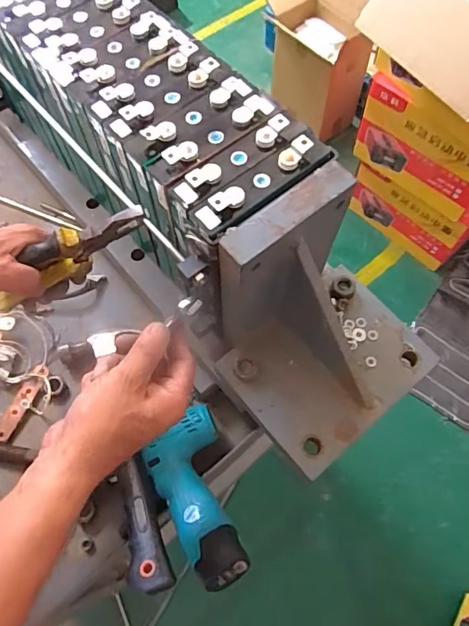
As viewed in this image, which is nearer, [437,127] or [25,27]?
[25,27]

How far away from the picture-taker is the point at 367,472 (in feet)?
3.98

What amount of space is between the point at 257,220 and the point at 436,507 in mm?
1092

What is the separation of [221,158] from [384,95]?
0.92 metres

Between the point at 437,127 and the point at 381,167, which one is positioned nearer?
the point at 437,127

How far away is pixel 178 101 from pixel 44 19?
0.17 meters

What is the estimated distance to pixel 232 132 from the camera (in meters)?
0.41

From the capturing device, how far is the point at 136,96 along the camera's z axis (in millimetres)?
422

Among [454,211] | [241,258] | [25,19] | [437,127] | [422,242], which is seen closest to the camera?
[241,258]

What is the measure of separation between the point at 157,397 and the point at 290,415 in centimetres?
18.5

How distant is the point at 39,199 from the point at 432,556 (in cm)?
117.4

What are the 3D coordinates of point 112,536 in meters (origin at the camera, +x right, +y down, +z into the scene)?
(-0.147, 0.270, 0.559)

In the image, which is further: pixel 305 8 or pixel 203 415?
pixel 305 8

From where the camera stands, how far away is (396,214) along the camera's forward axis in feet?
4.70

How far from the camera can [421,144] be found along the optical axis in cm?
116.4

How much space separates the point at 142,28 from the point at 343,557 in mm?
1169

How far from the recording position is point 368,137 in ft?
4.17

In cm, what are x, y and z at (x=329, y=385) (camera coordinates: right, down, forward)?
(10.4, 8.0, 50.9)

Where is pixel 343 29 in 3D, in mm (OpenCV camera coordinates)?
(344, -896, 1467)

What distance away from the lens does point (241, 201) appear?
14.65 inches

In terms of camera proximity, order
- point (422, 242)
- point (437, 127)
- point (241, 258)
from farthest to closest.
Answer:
point (422, 242)
point (437, 127)
point (241, 258)

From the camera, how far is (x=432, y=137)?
112.4cm

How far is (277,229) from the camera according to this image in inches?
14.47
